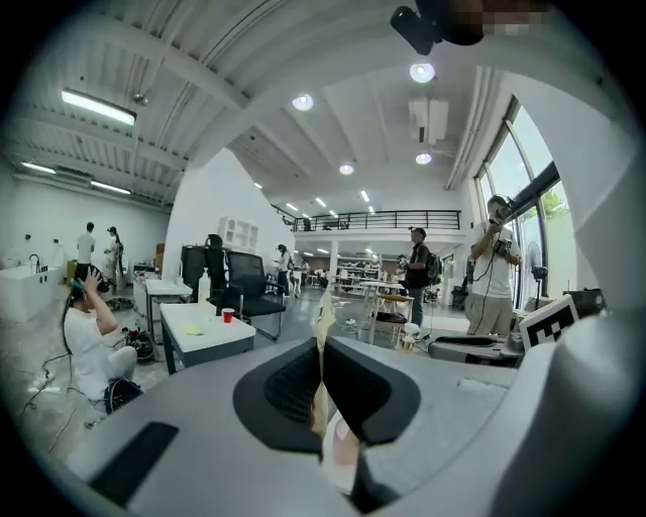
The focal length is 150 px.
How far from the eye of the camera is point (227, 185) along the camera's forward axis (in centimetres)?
306.2

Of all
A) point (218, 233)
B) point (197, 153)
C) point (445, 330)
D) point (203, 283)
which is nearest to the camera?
point (203, 283)

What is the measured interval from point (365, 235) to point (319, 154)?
3980 millimetres

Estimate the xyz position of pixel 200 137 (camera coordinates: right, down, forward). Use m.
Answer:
(-1.777, -1.789, 1.534)

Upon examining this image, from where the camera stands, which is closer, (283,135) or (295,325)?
(295,325)

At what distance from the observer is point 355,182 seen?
21.042 feet

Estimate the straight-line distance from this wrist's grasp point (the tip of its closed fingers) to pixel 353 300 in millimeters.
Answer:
4906

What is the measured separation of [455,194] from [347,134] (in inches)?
181.46

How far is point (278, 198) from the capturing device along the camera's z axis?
7.679 m

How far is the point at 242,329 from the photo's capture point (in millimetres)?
783

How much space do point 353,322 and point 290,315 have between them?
1.122 meters

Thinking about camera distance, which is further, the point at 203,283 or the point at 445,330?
the point at 445,330

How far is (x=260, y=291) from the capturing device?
5.774 ft

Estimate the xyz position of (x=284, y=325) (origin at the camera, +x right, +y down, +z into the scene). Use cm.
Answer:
(-54.9, 97.6, 211.9)

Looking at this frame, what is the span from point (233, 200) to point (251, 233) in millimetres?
952

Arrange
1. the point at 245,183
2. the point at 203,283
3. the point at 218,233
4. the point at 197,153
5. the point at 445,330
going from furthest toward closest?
the point at 245,183
the point at 218,233
the point at 445,330
the point at 197,153
the point at 203,283

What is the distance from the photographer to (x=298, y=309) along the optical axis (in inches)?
123.30

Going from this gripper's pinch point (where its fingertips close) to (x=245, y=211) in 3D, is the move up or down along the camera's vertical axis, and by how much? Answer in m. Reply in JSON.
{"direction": "up", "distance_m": 1.280}

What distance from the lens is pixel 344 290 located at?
6.024m

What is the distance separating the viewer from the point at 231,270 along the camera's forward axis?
4.974 feet

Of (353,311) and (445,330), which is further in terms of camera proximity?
(353,311)

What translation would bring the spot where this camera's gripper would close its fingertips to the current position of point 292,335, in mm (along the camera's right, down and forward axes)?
(-382, 924, 1714)

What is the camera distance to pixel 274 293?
4265mm

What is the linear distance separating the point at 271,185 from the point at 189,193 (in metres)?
6.364

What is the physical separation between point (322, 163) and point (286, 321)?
6.665 m

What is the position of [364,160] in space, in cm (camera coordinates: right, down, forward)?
(179.6, -412.5, 558.1)

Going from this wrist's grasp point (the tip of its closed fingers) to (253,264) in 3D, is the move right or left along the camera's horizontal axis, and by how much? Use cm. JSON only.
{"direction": "left", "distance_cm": 83.4}
